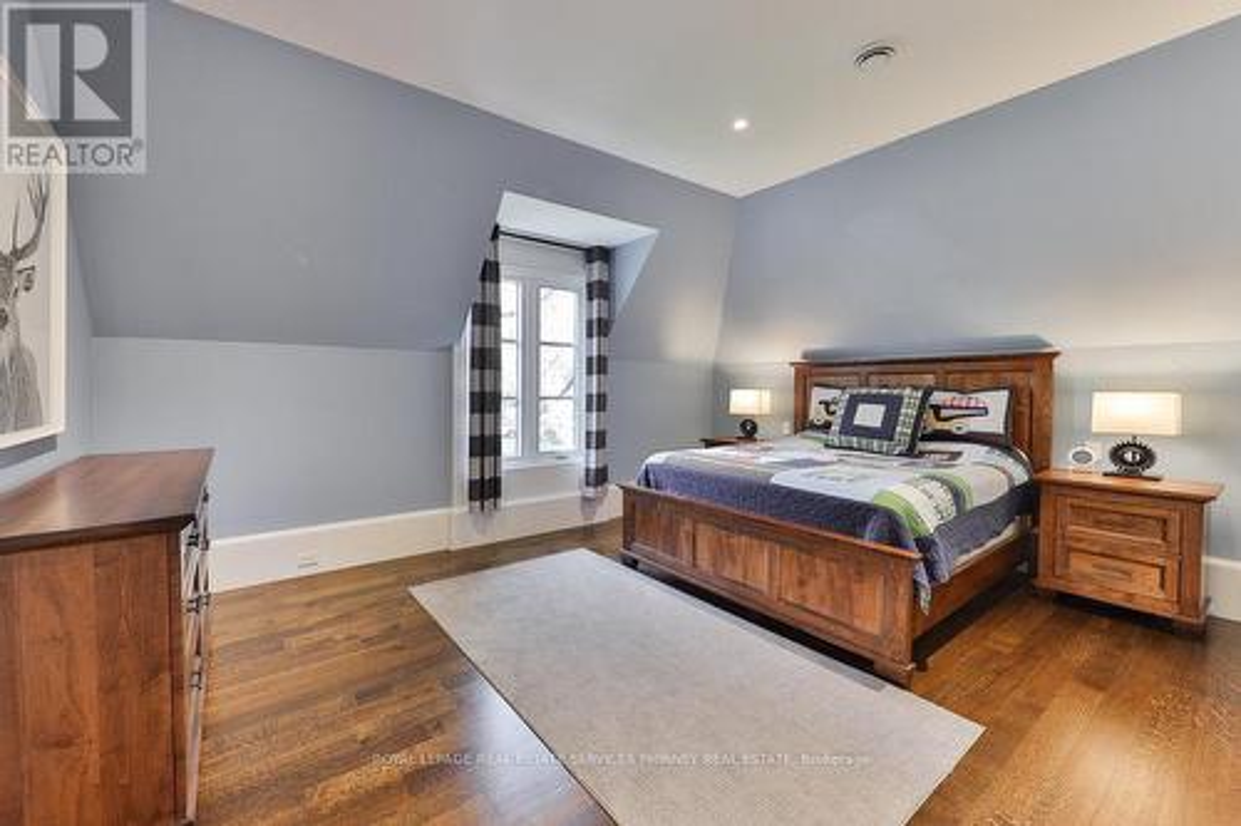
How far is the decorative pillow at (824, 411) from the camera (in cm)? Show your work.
Edges: (828, 385), (820, 431)
Actual span: about 35.8 cm
Apparent span = sqrt((828 - 820)^2 + (431 - 385)^2) = 47 px
Focal length: about 540 px
Depth = focal length * actual span / apparent span = 540 * 35.8 / 47 = 411.3 cm
